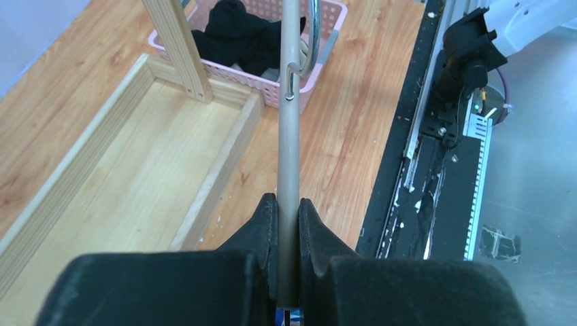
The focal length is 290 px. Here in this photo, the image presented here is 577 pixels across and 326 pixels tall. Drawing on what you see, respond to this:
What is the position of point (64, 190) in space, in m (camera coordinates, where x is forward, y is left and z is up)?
(0.446, 0.353, -0.038)

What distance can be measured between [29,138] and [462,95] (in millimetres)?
752

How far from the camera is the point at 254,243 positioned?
8.6 cm

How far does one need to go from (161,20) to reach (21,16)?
39.1 centimetres

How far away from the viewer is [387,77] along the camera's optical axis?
22.03 inches

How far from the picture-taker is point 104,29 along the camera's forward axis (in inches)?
24.25

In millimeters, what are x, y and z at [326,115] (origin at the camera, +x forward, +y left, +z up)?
(528, -60, 91)

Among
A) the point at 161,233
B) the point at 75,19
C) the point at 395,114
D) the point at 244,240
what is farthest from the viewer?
the point at 75,19

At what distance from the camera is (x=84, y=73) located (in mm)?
571

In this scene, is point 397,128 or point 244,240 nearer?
point 244,240

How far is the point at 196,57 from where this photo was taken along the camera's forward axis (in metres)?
0.429

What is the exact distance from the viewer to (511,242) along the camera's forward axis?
43.5 cm

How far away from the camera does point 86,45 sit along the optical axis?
60.0cm

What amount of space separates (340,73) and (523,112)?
0.337 m

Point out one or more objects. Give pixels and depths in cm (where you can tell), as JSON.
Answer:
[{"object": "black underwear", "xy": [239, 34], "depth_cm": 46.0}, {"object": "hanger bar", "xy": [290, 130]}]

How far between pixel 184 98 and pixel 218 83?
0.089 meters

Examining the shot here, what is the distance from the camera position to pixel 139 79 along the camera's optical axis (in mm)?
519

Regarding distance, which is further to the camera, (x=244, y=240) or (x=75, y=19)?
(x=75, y=19)
